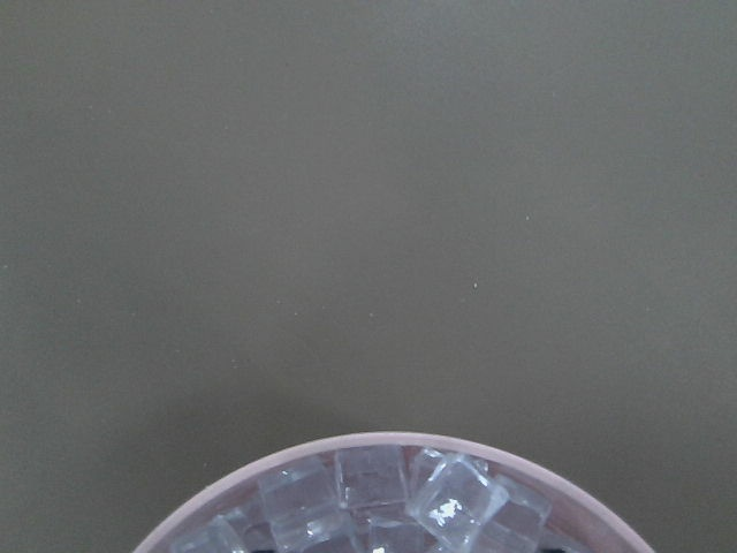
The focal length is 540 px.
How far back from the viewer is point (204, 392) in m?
0.25

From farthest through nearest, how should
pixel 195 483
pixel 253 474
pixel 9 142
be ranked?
pixel 9 142 → pixel 195 483 → pixel 253 474

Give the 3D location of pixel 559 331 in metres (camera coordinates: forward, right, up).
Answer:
(0.254, 0.090, -0.024)

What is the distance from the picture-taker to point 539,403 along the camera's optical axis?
0.25 metres

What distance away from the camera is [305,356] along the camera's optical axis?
25.5cm

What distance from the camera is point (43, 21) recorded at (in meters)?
0.28

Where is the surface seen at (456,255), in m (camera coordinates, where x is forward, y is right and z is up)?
(0.259, 0.042, 0.012)

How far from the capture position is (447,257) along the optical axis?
259 millimetres

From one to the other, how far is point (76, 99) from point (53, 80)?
0.02 metres

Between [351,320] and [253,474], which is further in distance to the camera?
[351,320]

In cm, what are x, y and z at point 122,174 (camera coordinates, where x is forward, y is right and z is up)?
(26.8, -12.3, 5.3)

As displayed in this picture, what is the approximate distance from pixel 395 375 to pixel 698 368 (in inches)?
5.58

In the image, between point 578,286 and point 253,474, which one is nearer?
point 253,474

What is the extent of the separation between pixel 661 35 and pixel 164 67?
254mm

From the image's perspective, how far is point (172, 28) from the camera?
0.28 metres

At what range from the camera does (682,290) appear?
25.5 cm

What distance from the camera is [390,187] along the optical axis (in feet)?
0.87

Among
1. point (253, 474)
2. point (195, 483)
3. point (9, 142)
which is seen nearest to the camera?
point (253, 474)

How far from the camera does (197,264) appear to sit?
0.858ft

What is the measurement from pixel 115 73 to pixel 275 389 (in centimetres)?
18.1

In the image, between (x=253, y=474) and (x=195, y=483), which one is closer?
(x=253, y=474)

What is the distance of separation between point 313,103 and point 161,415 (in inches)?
6.66

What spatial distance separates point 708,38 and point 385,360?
230mm
